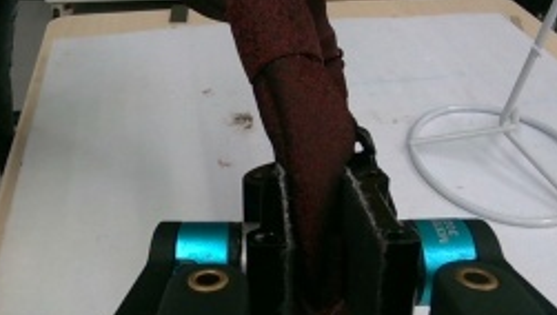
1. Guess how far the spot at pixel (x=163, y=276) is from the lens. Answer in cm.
approximately 8.0cm
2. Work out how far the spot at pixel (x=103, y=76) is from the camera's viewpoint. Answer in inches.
approximately 17.5in
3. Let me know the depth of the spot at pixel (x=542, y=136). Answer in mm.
approximately 409mm
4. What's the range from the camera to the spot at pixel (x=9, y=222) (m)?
approximately 0.306m
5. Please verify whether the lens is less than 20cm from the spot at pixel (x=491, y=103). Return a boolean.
false
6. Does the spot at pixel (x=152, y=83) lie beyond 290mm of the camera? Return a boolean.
true
